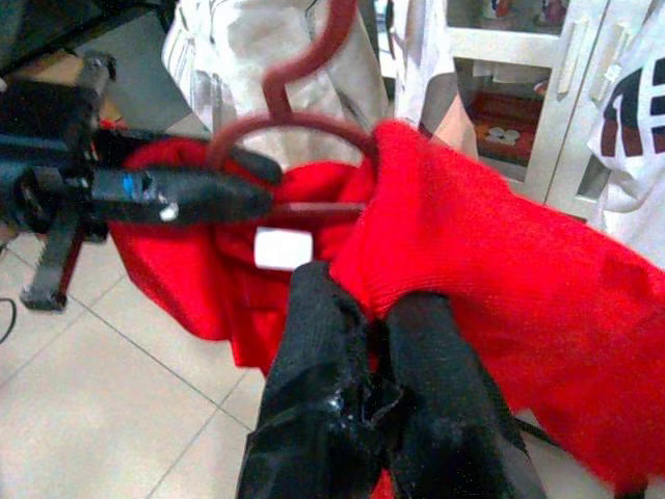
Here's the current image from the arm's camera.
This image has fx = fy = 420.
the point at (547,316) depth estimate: 89 mm
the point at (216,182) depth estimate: 170 mm
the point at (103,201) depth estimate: 162 mm
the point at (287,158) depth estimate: 480 mm
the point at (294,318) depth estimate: 69 mm
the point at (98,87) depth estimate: 177 mm
